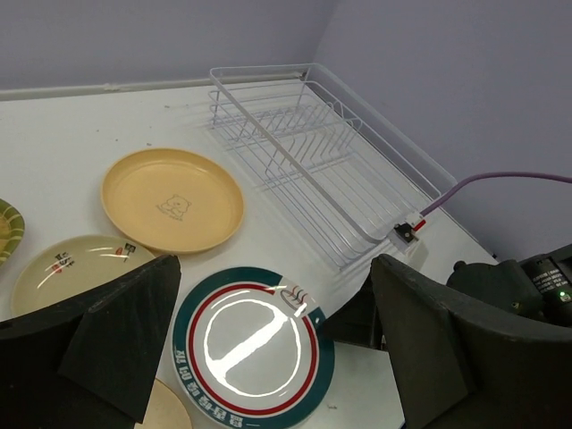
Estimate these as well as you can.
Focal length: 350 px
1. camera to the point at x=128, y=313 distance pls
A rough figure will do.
10 centimetres.
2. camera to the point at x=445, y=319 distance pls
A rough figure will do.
8 centimetres.
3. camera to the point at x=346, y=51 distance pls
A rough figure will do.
90 centimetres.
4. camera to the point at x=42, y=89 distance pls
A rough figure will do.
57 centimetres.
